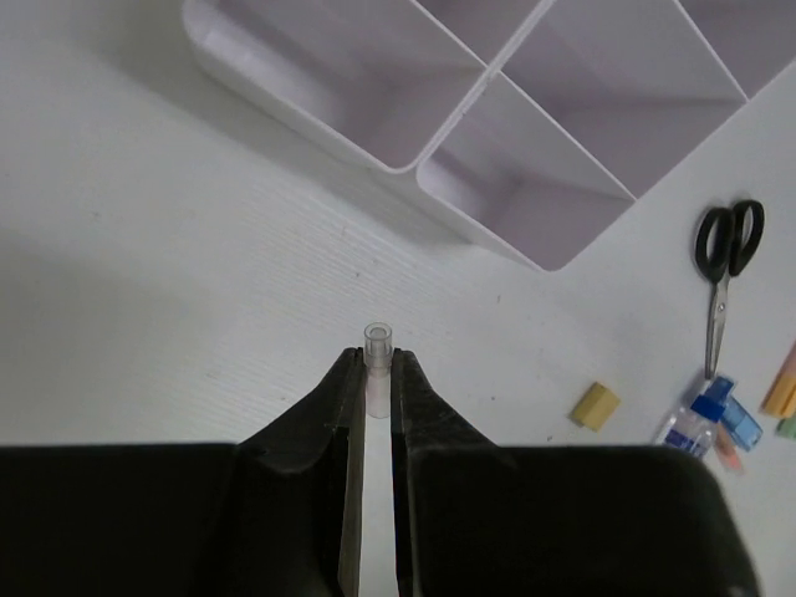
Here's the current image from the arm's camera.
Give your best guess for how wide the yellow eraser at [598, 404] is. I'd say 0.033 meters.
